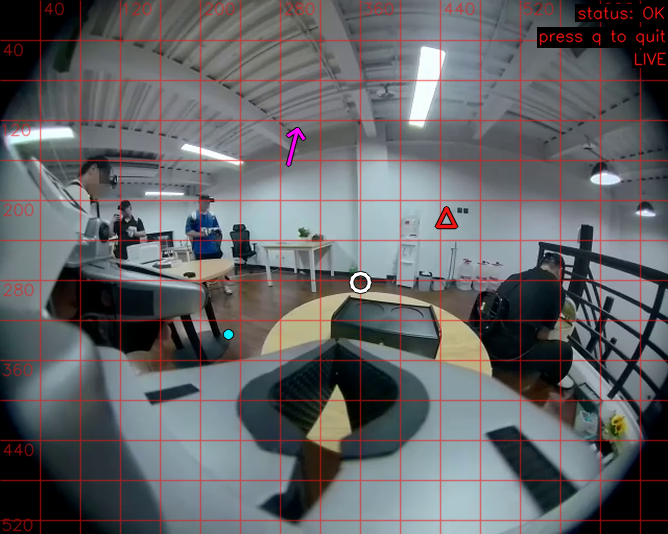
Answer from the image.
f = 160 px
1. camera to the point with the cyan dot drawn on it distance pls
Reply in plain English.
The camera's distance to the point with the cyan dot drawn on it comes out to 140 centimeters.
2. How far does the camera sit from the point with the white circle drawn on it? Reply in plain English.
The estimated depth of the point with the white circle drawn on it from the camera is 287 centimeters.
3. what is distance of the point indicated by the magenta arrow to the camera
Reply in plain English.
In camera coordinates, the point indicated by the magenta arrow has a depth of 249 centimeters.
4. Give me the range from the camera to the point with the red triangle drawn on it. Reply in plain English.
The camera sees the point with the red triangle drawn on it at a depth of 231 centimeters.
